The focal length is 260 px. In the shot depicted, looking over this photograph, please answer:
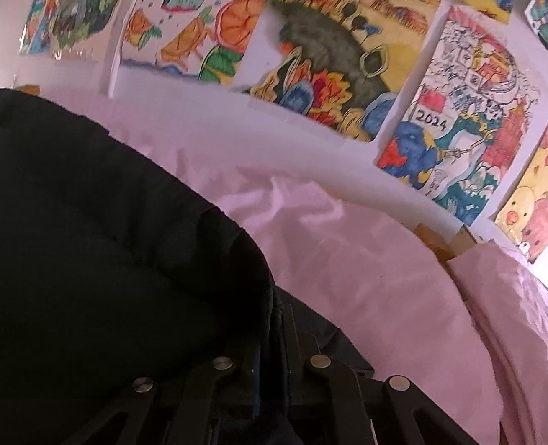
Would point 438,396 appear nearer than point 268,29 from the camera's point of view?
Yes

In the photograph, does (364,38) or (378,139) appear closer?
(364,38)

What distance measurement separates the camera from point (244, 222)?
28.8cm

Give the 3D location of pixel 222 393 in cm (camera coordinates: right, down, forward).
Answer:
(-1.5, 4.9, 6.1)

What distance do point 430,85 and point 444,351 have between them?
392 mm

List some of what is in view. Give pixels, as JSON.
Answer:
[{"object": "pink pillow", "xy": [524, 330]}]

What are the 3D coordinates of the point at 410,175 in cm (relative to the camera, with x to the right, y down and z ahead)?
(24.5, -8.8, 41.2)

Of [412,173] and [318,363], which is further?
[412,173]

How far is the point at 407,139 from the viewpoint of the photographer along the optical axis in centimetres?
38.2

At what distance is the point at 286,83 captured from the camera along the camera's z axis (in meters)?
0.382

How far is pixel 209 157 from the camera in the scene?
0.341m

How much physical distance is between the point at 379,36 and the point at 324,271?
372 mm

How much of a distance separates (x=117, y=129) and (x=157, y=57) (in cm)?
19.2

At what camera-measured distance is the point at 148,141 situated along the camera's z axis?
0.305 metres

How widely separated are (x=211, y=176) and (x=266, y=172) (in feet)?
0.266

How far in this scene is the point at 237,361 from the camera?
2.87 inches

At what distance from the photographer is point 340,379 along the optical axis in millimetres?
62

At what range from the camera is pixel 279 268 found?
247mm
